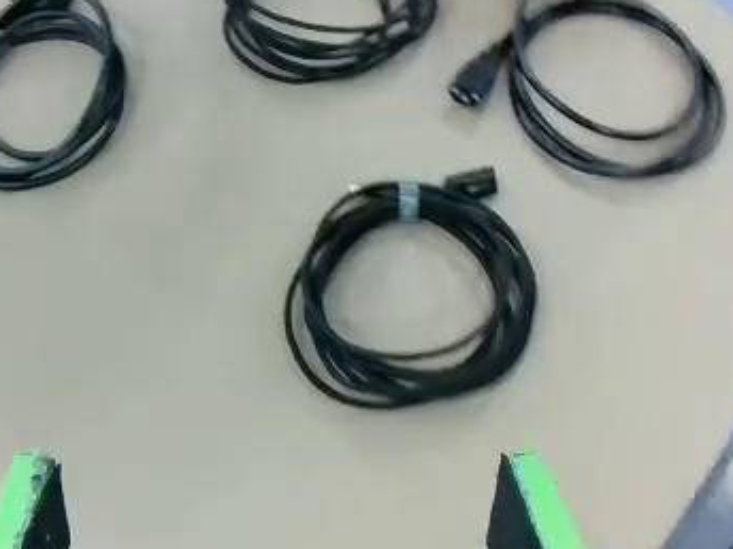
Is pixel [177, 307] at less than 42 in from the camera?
yes
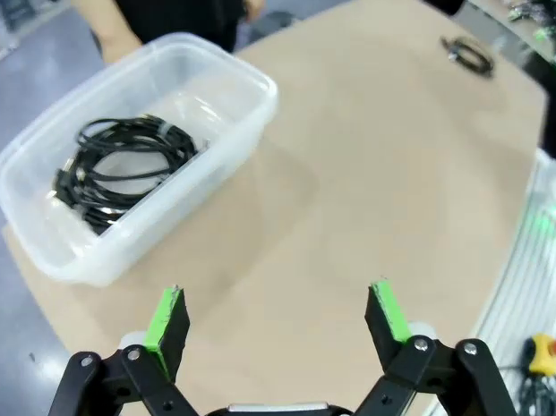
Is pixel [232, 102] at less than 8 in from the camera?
no
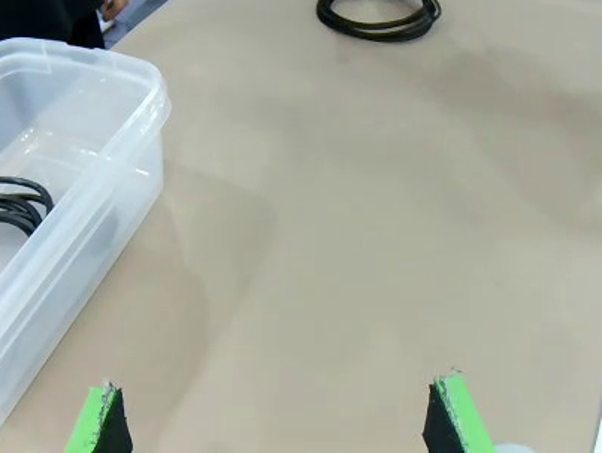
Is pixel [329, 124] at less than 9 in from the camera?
no
